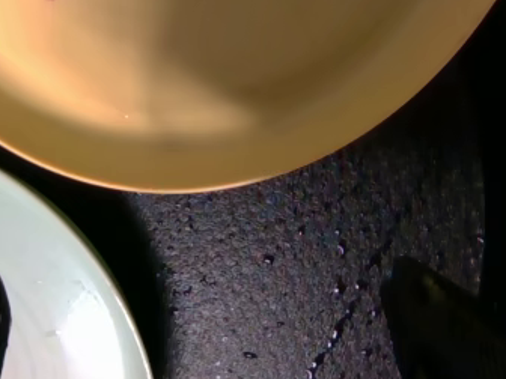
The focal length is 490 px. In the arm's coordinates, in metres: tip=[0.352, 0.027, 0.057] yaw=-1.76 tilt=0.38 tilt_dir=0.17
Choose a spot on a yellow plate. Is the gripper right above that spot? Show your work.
Yellow plate: at (173, 17)
Where the gripper would land: (212, 219)
Gap right in the picture ≈ -0.011 m
Gap up in the picture ≈ 0.063 m
Picture right, in the arm's axes = (cos(yaw), sin(yaw)) = (cos(-1.76), sin(-1.76)) = (-0.188, -0.982)
Picture up, in the arm's axes = (-sin(yaw), cos(yaw)) = (0.982, -0.188)
Move = gap right × picture right + gap up × picture up = -0.011 × (-0.188, -0.982) + 0.063 × (0.982, -0.188) = (0.064, -0.001) m
Target = tip + move = (0.352, 0.027) + (0.064, -0.001) = (0.416, 0.026) m
Length of the move = √(0.064² + (-0.001)²) = 0.064 m
Lined up (within 0.02 m)? 0.064 ≥ 0.02, so no
